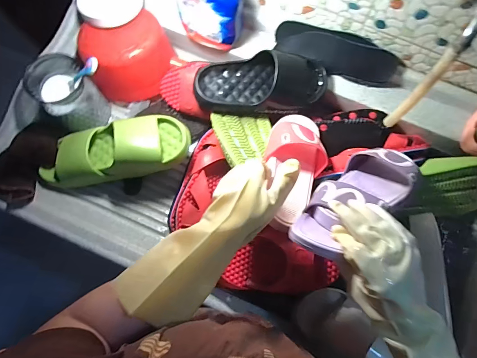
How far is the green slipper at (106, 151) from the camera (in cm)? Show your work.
Opposite edges: (39, 170), (191, 143)
Physical span across the view ~ 28.3 cm
Apparent span = sqrt((191 - 39)**2 + (170 - 143)**2) = 154 px
Focal length ~ 310 px
Distance = focal length * physical span / apparent span = 310 * 28.3 / 154 = 57.0 cm
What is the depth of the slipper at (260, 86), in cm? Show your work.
Opposite edges: (193, 86), (327, 79)
Physical span across the view ~ 25.5 cm
Apparent span = sqrt((327 - 193)**2 + (86 - 79)**2) = 134 px
Distance = focal length * physical span / apparent span = 310 * 25.5 / 134 = 59.0 cm
